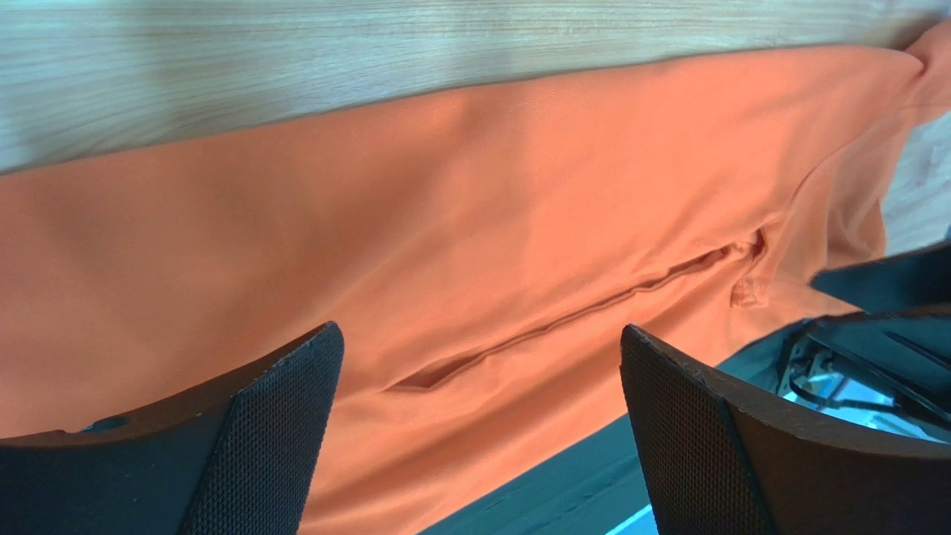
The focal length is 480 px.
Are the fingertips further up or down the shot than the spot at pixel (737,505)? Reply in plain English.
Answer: In the shot, the fingertips appear further up.
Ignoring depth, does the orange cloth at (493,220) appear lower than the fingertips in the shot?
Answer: No.
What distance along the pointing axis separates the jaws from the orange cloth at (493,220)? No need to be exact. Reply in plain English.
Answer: About 7 cm, forward only.
